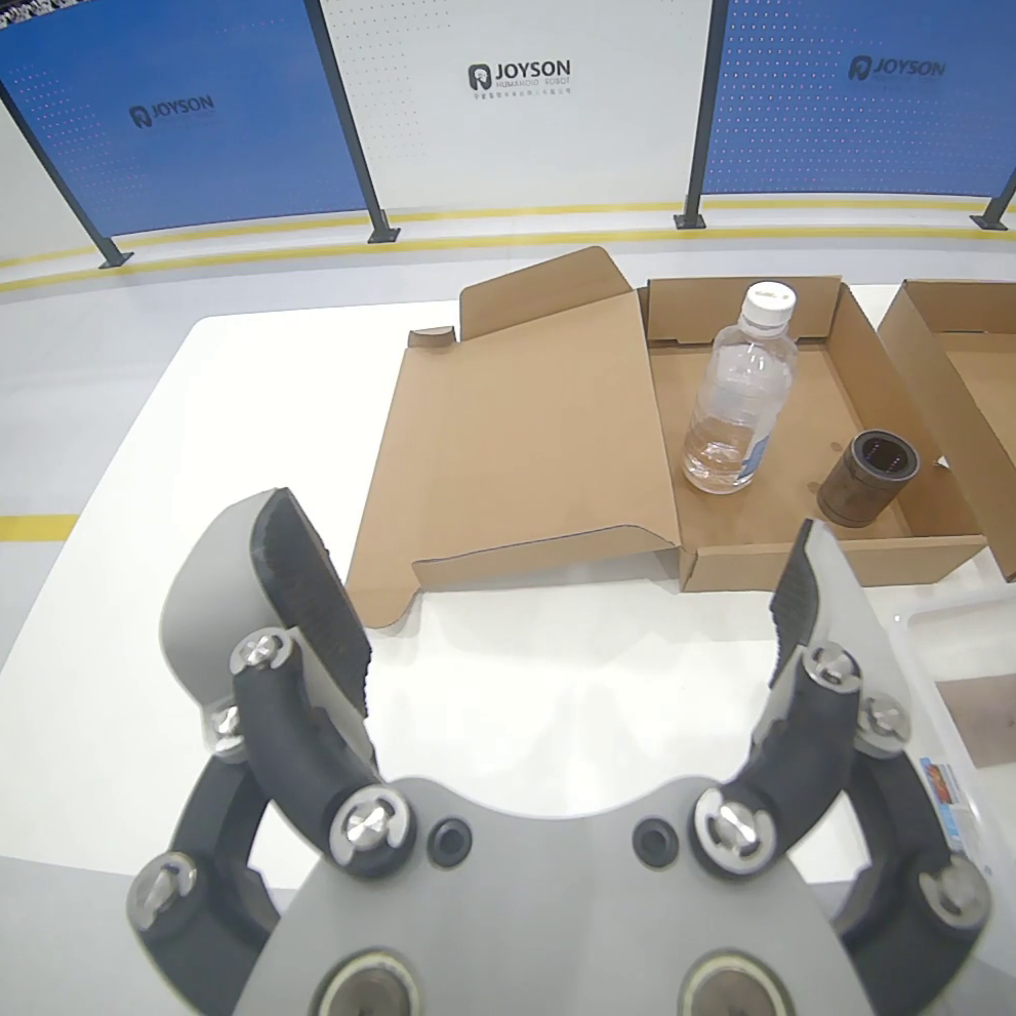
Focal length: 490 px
Stitching this image onto the left end of a panorama, would the dark cylindrical bearing at pixel (x=878, y=461) sit nearer the stitch line than the far edge? yes
If the photo were flipped vertically, which side would the cardboard box at pixel (x=974, y=352) be on, left or right? right
